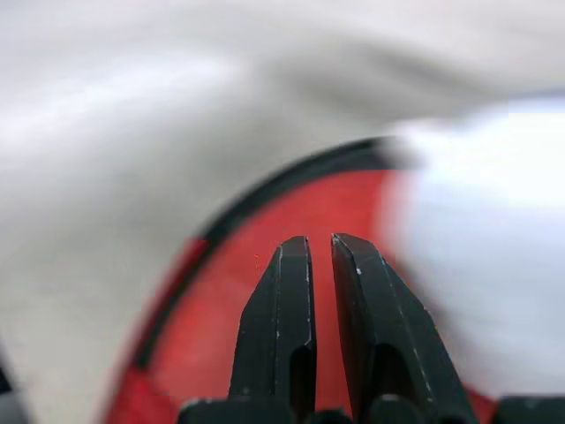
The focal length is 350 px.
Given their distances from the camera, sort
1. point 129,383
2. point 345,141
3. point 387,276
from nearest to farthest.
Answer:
point 387,276 → point 129,383 → point 345,141

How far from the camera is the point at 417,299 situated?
6.9 centimetres

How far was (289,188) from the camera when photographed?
152 millimetres

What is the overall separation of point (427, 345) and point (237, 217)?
10.1 cm

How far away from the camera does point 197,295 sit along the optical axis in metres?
0.127

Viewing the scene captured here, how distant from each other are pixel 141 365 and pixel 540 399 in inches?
4.45

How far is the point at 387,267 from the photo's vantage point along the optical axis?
0.252ft

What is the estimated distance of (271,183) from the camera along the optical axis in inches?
6.21

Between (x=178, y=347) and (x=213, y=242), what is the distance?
41 mm

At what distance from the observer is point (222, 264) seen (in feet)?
0.437

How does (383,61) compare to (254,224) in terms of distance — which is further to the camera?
(383,61)

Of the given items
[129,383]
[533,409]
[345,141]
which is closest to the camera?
[533,409]

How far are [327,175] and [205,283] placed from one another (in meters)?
0.068

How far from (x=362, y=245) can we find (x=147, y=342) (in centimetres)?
8.7

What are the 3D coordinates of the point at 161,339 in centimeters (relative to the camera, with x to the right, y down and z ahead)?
(-4.2, 4.6, 12.4)

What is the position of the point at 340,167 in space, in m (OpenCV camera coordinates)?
(0.028, -0.020, 0.155)

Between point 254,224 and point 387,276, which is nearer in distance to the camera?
point 387,276

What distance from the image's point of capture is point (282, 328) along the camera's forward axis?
0.063 m

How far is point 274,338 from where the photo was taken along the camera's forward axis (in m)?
0.061

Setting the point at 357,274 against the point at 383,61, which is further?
the point at 383,61

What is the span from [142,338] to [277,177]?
8.6 cm

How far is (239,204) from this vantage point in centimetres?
15.6

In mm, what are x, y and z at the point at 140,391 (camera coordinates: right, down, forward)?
(-45, 59, 113)
